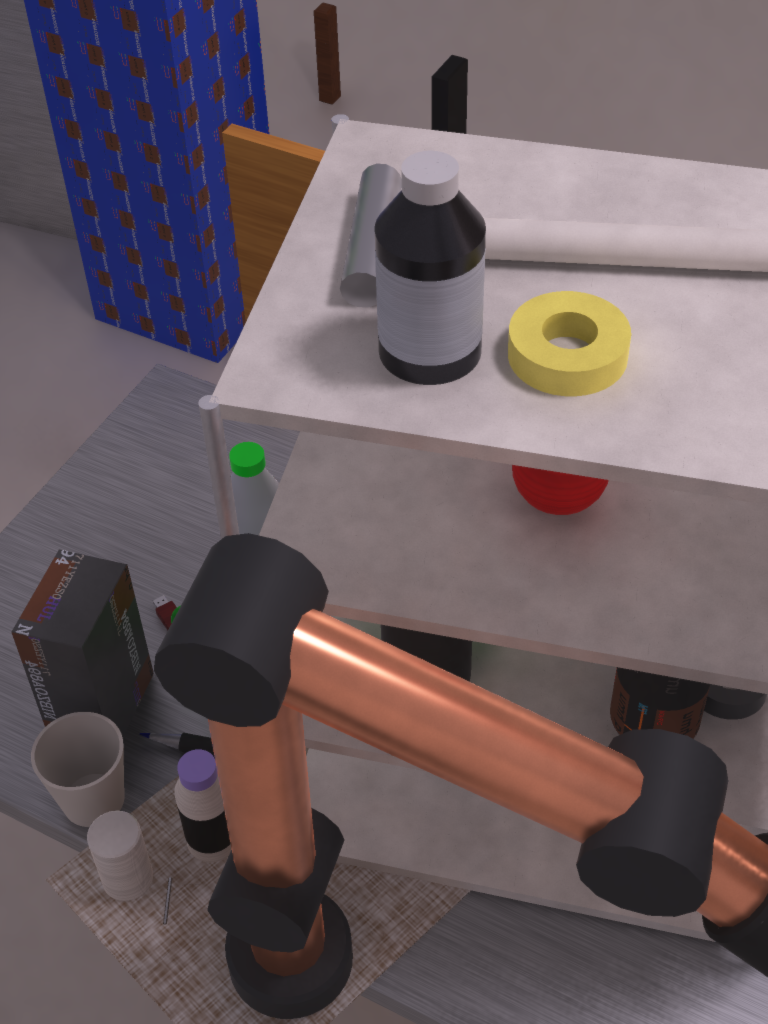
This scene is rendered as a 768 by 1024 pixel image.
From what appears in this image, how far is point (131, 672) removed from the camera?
1274 mm

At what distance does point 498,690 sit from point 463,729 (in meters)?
0.286

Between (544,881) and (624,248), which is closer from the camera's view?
(624,248)

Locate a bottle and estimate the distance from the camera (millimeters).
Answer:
(430, 274), 769 millimeters

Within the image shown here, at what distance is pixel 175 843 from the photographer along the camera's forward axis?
1.213 meters

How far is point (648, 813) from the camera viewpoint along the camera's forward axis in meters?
0.815

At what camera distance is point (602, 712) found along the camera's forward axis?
1.076 meters

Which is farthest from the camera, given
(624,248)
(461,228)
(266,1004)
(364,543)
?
(266,1004)

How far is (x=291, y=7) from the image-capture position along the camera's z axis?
3644mm

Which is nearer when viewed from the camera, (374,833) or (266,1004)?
(266,1004)

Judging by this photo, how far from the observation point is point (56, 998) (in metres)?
1.936

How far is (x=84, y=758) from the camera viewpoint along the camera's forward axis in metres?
1.243

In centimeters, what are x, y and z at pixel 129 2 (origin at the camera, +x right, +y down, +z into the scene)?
(-39.4, -78.8, 224.5)

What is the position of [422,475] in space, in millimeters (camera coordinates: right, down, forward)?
(27, -25, 1011)

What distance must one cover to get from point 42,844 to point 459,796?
105.8 centimetres

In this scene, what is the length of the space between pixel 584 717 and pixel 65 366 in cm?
190.7

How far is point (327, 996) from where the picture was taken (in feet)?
3.614

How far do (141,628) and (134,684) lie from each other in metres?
0.052
